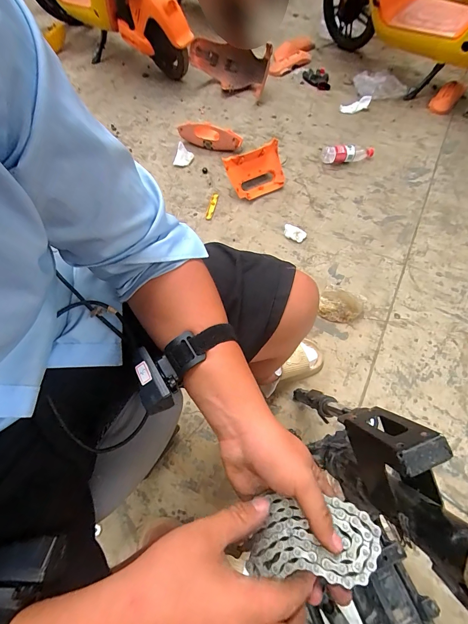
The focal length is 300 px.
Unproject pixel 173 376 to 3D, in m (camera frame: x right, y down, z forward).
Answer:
(-0.065, 0.069, 0.323)

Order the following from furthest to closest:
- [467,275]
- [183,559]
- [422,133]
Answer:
[422,133], [467,275], [183,559]

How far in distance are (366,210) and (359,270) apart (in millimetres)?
295

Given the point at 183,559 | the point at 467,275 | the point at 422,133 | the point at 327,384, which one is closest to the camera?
the point at 183,559

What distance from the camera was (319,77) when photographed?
1.538 metres

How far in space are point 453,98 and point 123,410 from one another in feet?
6.979

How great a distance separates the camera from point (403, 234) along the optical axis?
1130 mm

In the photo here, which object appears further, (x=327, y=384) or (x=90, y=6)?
(x=90, y=6)

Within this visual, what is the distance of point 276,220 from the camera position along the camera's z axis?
1.149m

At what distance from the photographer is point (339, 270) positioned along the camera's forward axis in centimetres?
105.2

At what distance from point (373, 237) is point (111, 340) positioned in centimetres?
106.1

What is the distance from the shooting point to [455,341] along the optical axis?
2.963 ft

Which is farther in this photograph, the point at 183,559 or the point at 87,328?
the point at 87,328

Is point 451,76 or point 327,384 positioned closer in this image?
point 327,384

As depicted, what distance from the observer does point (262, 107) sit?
148.2cm

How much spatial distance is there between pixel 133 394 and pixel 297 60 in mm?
1868

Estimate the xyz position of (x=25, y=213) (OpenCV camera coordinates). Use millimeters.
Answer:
(-138, -65, 199)

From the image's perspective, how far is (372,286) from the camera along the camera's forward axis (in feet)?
3.330

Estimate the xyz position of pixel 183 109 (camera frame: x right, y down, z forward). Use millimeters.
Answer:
(-243, -984, 1466)

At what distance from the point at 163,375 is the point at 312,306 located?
222 mm

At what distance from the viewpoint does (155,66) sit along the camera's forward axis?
156.9 cm

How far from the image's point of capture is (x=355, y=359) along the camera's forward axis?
2.918 feet

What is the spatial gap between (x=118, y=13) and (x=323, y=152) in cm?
112.1
